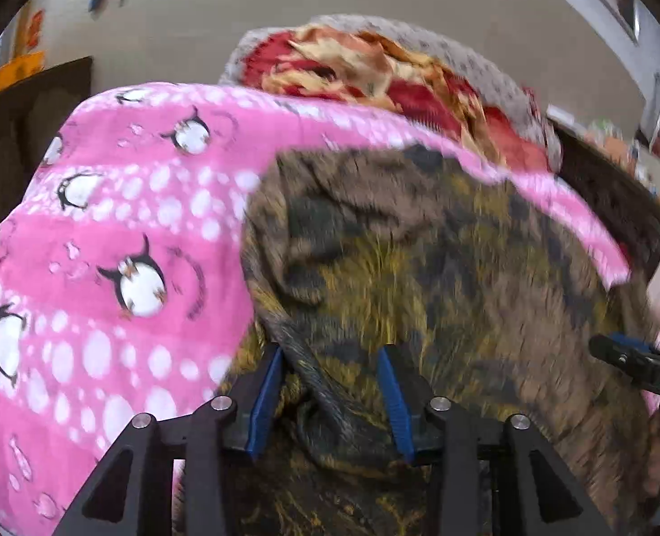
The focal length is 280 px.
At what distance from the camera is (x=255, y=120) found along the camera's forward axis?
21.4 centimetres

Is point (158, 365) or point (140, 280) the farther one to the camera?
point (140, 280)

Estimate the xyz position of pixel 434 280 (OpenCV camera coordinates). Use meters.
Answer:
(0.070, 0.008, 0.177)

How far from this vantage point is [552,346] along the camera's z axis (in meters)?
0.160

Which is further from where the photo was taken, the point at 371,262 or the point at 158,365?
the point at 371,262

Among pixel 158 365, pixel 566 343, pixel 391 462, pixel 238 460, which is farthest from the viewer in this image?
pixel 566 343

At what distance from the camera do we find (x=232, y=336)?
0.438 feet

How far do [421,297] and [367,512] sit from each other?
0.404 ft

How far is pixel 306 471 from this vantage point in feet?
0.298

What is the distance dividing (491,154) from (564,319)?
723mm

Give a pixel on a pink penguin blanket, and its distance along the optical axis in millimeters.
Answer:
(107, 258), 135 millimeters

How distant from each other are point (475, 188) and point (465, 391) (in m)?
0.191

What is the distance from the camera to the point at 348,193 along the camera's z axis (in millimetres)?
197

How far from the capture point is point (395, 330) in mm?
150

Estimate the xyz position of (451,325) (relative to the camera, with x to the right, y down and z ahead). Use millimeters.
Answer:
(74, 34, 155)

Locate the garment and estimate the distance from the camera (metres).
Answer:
[445, 271], 0.182 metres

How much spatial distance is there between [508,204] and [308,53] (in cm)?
52.9

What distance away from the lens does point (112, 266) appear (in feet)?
0.438

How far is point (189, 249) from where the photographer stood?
159mm
